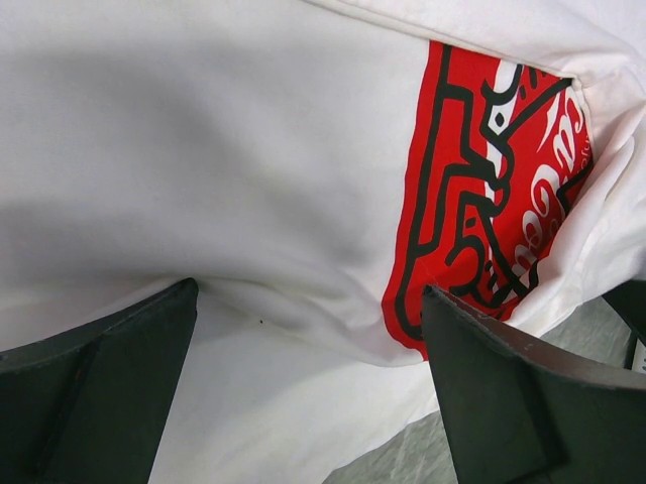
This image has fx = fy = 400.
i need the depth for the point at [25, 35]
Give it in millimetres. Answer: about 107 millimetres
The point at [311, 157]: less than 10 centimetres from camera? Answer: no
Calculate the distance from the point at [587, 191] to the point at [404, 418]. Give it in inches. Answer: about 7.9 inches
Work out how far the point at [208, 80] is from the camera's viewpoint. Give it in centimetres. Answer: about 13.6 centimetres
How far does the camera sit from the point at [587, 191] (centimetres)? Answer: about 27.4 centimetres
